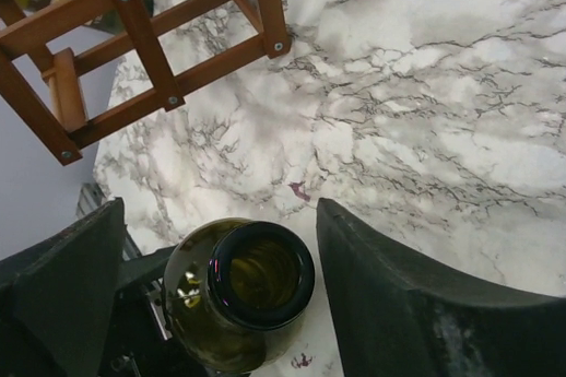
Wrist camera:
**Question:** how far forward must the claw go to be level with the wooden wine rack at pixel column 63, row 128
Tell me briefly.
**Answer:** Estimated 16.9 centimeters.

**Question:** How far left or right should I steer the arm to line up with the wooden wine rack? Tell me briefly.
**Answer:** It's 13.9 centimeters to the left.

